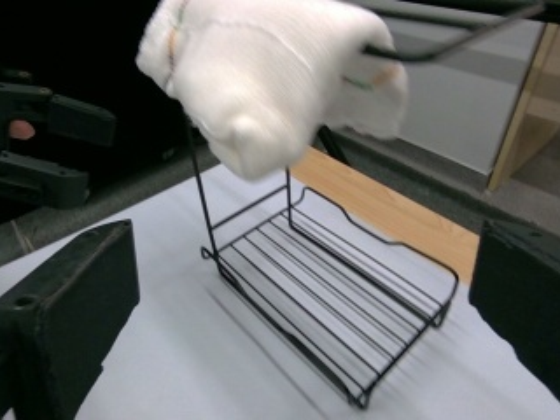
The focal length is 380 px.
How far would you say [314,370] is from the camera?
32.6 cm

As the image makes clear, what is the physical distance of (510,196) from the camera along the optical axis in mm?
1413

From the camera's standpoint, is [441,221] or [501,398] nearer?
[501,398]

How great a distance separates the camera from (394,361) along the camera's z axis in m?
0.289

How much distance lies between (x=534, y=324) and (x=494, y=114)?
1.422 metres

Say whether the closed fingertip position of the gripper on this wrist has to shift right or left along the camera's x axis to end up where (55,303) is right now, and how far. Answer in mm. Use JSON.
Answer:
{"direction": "left", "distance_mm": 42}

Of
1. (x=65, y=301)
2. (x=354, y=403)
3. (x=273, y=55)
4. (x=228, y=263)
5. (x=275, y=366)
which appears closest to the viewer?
(x=65, y=301)

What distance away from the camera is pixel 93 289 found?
7.2cm

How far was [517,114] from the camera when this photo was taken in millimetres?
1247

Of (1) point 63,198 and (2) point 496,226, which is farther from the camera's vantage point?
(1) point 63,198

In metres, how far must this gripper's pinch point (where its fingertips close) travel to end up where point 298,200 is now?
0.385

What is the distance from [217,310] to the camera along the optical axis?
1.237 ft

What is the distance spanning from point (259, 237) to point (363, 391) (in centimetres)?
22.0

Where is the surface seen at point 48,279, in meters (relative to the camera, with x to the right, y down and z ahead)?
(-0.040, 0.012, 0.065)

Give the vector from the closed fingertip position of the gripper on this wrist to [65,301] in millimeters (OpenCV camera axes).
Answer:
(-42, 9, -50)

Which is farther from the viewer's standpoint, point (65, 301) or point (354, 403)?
point (354, 403)

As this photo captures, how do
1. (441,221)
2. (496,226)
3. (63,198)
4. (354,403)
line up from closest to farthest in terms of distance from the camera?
(496,226) < (63,198) < (354,403) < (441,221)

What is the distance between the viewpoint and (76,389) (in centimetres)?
6.6

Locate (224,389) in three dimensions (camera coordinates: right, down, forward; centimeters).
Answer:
(-4.6, 15.0, 31.6)

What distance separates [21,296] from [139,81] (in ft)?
4.885

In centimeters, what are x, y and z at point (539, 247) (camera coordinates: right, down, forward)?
(5.2, 0.8, 7.8)

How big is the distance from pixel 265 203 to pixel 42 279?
0.434 m

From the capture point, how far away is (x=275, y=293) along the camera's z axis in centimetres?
39.0

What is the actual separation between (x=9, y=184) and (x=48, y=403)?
16.8 centimetres

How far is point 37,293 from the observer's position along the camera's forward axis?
0.061 meters

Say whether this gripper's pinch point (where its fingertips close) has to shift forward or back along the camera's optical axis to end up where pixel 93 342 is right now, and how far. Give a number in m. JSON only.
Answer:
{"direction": "back", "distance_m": 0.041}

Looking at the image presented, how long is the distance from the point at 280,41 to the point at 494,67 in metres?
1.318
